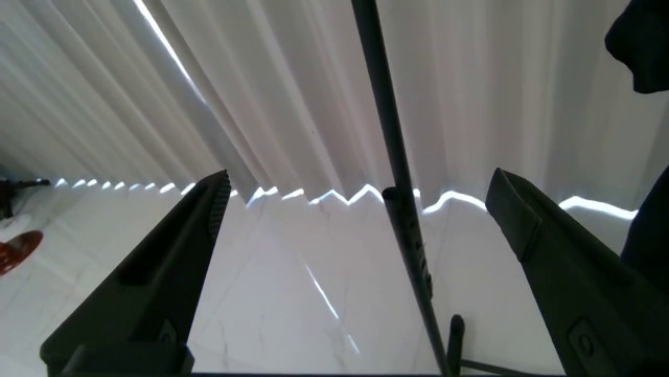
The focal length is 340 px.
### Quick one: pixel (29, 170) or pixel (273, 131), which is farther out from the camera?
Pixel (29, 170).

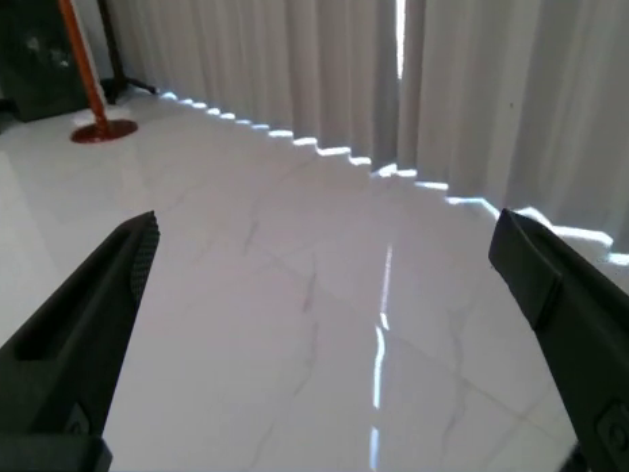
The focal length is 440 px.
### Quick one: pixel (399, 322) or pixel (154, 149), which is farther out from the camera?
Pixel (154, 149).

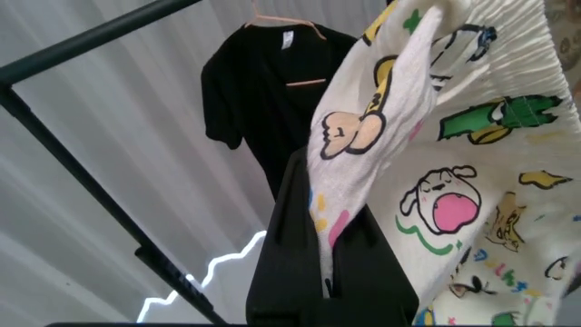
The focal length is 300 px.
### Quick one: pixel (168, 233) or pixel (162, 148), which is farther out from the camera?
Pixel (168, 233).

